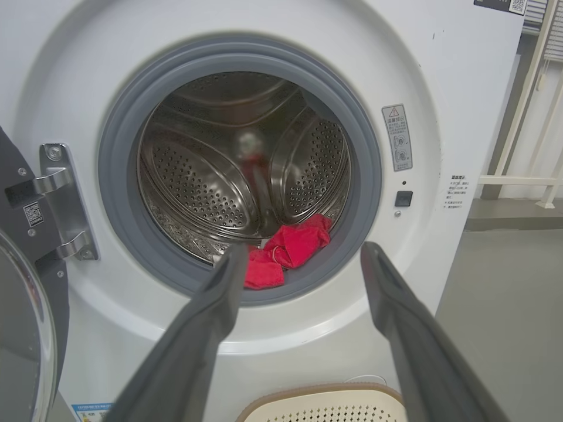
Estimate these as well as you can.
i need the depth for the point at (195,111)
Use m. About 0.618 m
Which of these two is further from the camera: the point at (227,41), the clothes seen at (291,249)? The clothes seen at (291,249)
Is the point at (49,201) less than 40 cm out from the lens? Yes
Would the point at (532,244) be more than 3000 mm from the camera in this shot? No
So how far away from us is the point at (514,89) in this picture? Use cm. About 119.0 cm
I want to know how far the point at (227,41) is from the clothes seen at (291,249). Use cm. About 29.2 cm
